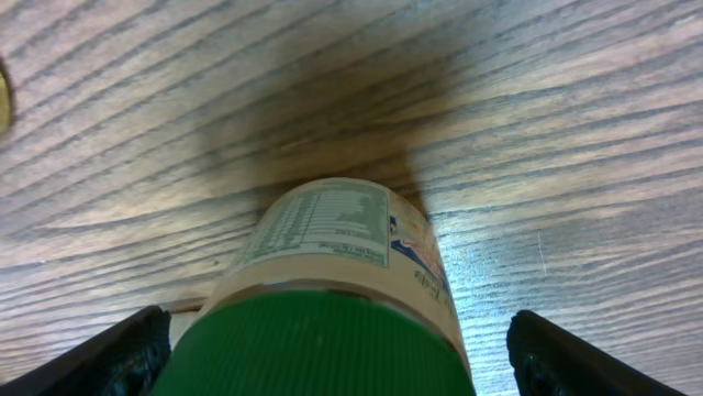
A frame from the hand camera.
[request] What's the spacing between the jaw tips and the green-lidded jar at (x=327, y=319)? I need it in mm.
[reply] It measures 40 mm.
